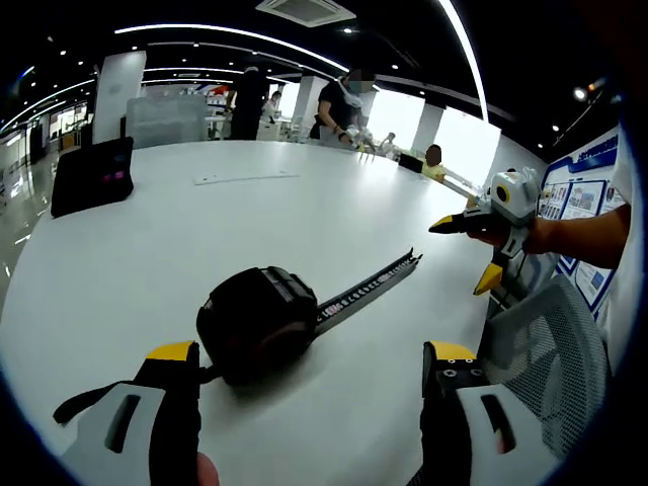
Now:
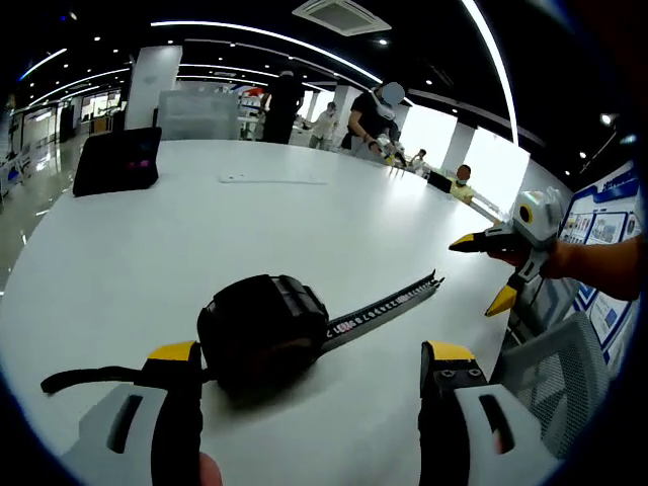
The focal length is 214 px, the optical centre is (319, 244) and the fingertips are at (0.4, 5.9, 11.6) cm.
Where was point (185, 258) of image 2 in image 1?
[170, 264]
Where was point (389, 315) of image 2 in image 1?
[373, 294]
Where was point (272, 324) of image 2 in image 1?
[267, 313]
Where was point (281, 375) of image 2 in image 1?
[279, 362]
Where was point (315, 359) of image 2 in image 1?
[309, 343]
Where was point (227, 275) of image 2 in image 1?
[212, 275]
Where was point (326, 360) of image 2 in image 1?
[319, 344]
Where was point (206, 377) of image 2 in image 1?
[206, 375]
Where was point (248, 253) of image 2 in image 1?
[230, 251]
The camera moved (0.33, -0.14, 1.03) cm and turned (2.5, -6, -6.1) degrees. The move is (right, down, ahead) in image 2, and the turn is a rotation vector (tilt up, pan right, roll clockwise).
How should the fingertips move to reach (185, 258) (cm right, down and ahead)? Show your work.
Match in image 1: (170, 264)
Lens distortion: too large to triangulate
Depth ≈ 22.5 cm
Right of the camera ≈ -16.3 cm
Down from the camera ≈ 1.7 cm
Offset = (right, down, depth) − fingertips = (-16.3, 1.7, 22.5) − (0.4, 5.9, 11.6) = (-16.7, -4.2, 10.9) cm
If I closed now, would that point be between the fingertips? no
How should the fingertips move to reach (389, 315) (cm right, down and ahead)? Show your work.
Match in image 1: (373, 294)
Lens distortion: small
With the camera's turn undone = (373, 294) rotated by (-2.5, 6, 6.1) degrees = (392, 313)
Disparity in x = 392 − 389 = 3 px, too small to triangulate
Depth ≈ 23.4 cm
Right of the camera ≈ 8.3 cm
Down from the camera ≈ 8.3 cm
Offset = (right, down, depth) − fingertips = (8.3, 8.3, 23.4) − (0.4, 5.9, 11.6) = (7.9, 2.4, 11.8) cm
If I closed now, would that point be between the fingertips? no
